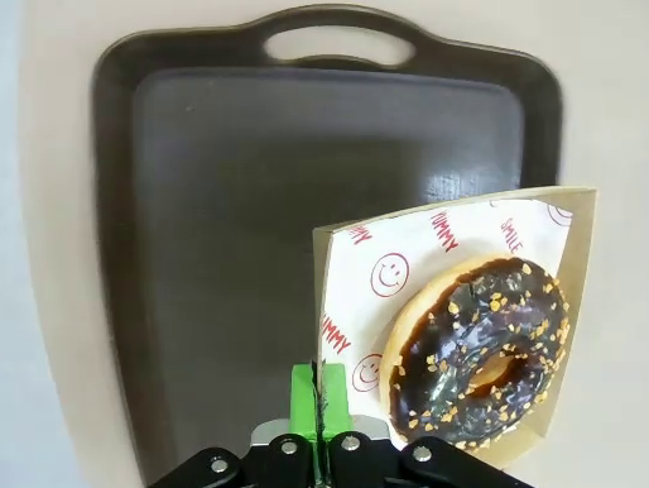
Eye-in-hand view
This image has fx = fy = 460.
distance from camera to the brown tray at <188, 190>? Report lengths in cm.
27.2
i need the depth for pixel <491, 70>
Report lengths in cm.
26.2
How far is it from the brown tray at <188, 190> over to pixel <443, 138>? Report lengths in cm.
16.4
